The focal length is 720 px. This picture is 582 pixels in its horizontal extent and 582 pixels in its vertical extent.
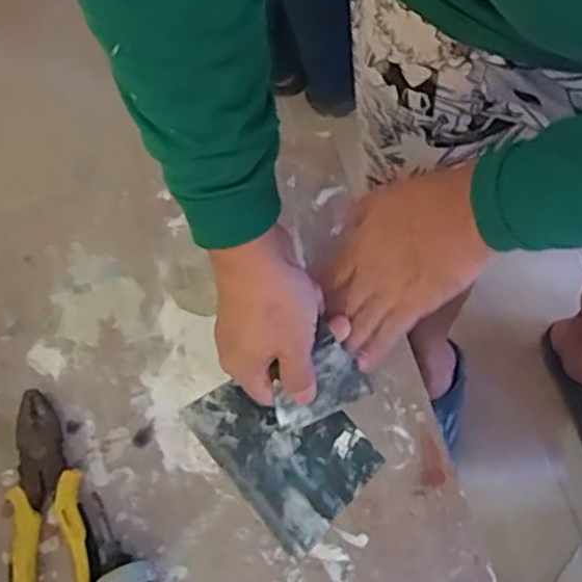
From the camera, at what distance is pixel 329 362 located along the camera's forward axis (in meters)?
0.54

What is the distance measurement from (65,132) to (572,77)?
1.38 meters

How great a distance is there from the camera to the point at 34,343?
595mm

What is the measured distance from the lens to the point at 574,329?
1065 millimetres

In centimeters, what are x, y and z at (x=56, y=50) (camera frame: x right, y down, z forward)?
(-53.4, -54.9, 169.0)

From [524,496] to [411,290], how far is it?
0.72 metres

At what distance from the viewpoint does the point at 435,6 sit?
19.09 inches

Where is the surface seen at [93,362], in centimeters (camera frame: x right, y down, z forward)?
(-15.9, 5.8, 58.8)

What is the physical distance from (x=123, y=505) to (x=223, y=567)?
8.9 centimetres

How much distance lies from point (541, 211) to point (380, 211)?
0.15 metres

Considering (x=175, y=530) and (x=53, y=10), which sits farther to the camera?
(x=53, y=10)

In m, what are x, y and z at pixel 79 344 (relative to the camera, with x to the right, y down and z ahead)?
(-0.172, 0.044, 0.595)

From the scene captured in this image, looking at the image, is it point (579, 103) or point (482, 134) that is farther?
point (482, 134)

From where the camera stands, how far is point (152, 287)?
612mm

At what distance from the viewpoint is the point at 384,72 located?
0.56 m

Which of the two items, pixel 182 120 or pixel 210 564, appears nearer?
pixel 182 120

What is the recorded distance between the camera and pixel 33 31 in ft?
5.53

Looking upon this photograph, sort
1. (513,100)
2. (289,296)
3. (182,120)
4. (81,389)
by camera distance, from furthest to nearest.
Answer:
(81,389)
(513,100)
(289,296)
(182,120)

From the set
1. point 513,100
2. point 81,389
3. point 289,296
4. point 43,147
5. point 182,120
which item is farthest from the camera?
point 43,147

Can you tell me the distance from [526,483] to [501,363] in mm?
207

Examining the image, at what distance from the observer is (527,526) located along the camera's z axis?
3.545 feet

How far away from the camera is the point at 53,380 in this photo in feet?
1.90
